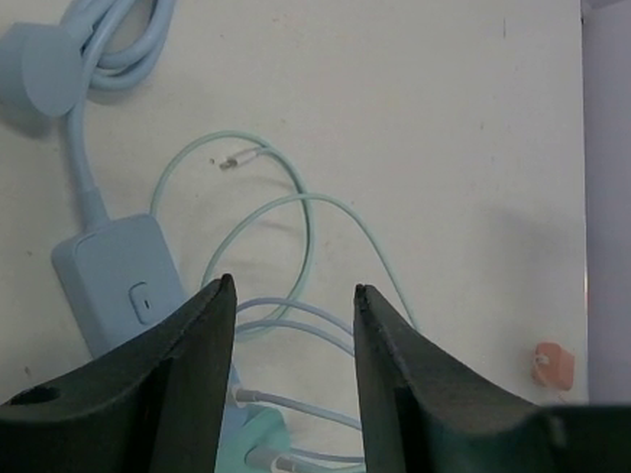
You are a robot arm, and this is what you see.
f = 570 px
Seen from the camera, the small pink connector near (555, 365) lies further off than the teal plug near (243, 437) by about 14 in.
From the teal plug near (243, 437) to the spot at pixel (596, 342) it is 28 in.
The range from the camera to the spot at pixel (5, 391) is 9 in.
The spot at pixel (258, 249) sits 13 in from the camera.
